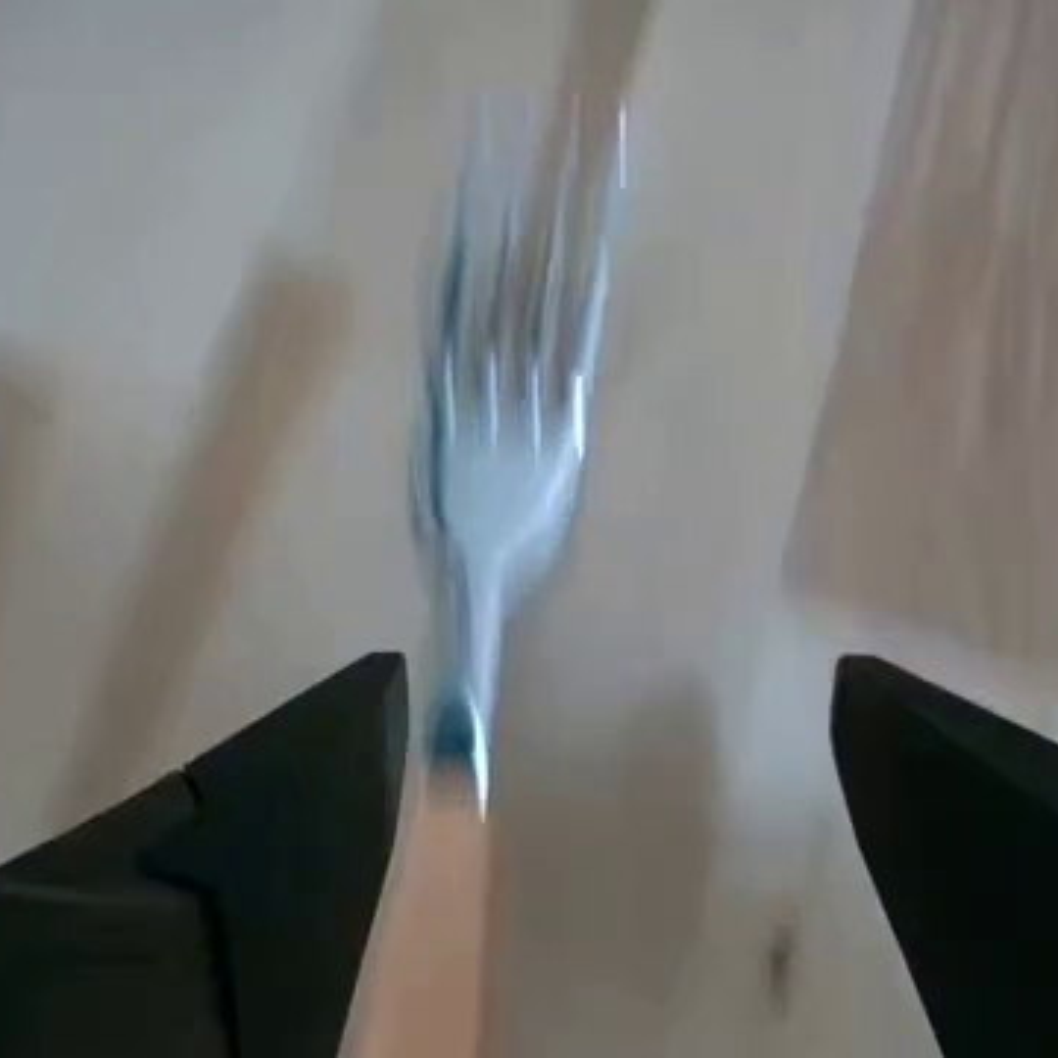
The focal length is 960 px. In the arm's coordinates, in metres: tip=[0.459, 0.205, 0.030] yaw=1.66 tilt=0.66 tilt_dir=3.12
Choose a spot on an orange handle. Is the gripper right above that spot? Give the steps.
Orange handle: at (436, 839)
Where the gripper would land: (593, 720)
Offset right in the image ≈ -0.022 m
Offset up in the image ≈ -0.016 m
Image right, in the arm's axes = (cos(yaw), sin(yaw)) = (cos(1.66), sin(1.66)) = (-0.089, 0.996)
Image up, in the arm's axes = (-sin(yaw), cos(yaw)) = (-0.996, -0.089)
Move = offset right · image right + offset up · image up = -0.022 · (-0.089, 0.996) + (-0.016) · (-0.996, -0.089) = (0.018, -0.020) m
Target = tip + move = (0.459, 0.205) + (0.018, -0.020) = (0.477, 0.185) m
Distance to move = √(0.018² + (-0.020)²) = 0.027 m
Lined up (within 0.02 m)? 0.027 ≥ 0.02, so no
